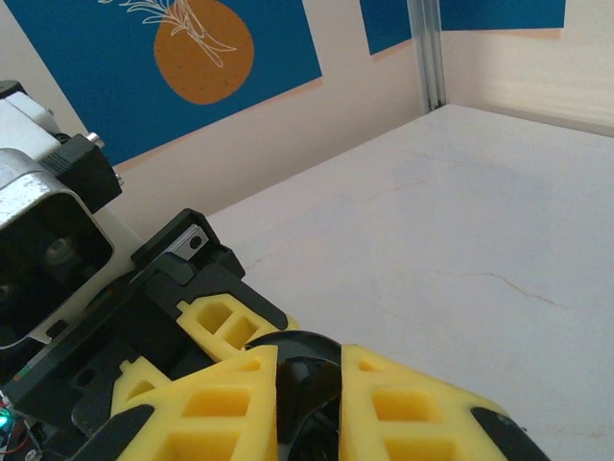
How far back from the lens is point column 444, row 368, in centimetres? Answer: 31 cm
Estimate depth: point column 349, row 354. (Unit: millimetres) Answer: 84 mm
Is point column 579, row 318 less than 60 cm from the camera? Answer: yes
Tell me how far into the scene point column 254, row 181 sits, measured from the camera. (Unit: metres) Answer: 0.75 m
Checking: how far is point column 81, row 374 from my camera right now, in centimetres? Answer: 12 cm
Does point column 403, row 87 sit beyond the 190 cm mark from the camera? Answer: no
